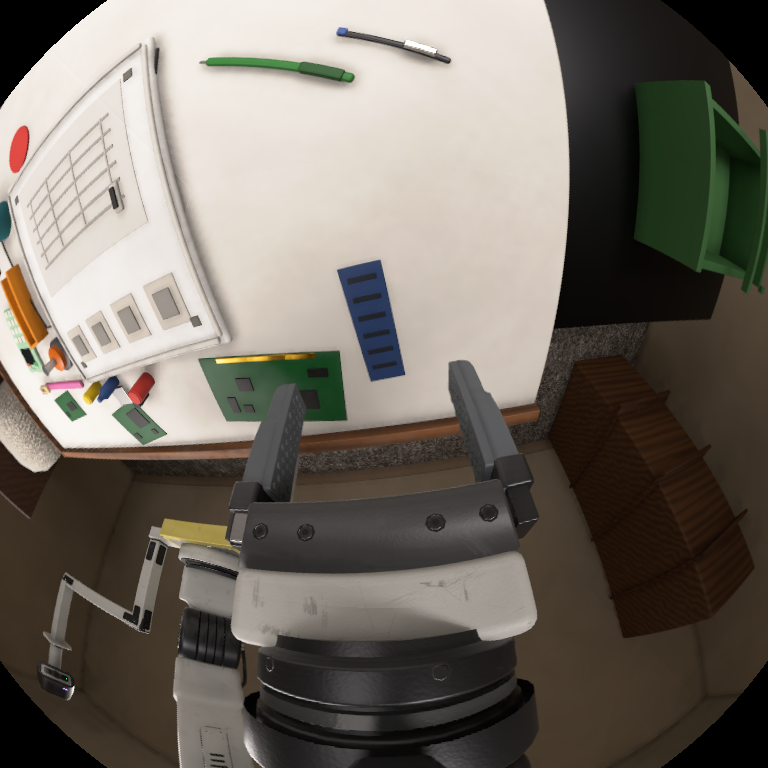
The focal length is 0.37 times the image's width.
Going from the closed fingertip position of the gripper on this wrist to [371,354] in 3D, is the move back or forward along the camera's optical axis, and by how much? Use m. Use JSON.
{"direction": "forward", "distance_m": 0.314}

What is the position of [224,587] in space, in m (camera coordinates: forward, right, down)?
(0.307, -0.242, 0.308)

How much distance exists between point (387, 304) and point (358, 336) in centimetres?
6.7

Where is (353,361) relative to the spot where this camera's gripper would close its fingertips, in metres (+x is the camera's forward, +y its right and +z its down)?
(0.327, -0.044, -0.037)

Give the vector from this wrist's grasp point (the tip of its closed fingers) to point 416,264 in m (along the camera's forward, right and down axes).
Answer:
(0.228, 0.049, -0.161)

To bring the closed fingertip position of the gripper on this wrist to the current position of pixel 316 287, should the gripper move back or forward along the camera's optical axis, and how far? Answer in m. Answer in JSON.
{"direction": "forward", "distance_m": 0.242}

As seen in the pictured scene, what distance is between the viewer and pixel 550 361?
1.416 m

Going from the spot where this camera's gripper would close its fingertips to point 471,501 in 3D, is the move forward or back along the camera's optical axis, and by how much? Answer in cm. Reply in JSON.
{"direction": "back", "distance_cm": 6.7}

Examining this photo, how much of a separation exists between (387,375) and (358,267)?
189 mm

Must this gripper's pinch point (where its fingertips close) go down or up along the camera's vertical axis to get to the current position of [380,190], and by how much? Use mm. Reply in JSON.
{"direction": "up", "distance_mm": 236}

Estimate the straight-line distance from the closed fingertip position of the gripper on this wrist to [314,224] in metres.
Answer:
0.286

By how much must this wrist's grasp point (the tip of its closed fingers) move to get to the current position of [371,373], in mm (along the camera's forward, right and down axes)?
(341, -16, -18)

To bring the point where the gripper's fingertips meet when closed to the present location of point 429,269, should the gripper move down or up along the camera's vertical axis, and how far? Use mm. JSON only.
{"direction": "up", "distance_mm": 157}

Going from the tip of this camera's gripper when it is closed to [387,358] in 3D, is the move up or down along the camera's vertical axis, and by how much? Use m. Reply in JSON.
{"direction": "up", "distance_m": 0.041}

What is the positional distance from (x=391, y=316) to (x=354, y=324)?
2.18 inches

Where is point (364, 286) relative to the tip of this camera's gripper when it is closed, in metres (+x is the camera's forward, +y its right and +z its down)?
(0.243, -0.022, -0.134)

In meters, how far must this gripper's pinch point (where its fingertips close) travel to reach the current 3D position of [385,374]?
0.344

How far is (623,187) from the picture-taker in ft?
1.044

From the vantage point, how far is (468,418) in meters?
0.099

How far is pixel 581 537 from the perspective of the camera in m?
1.286
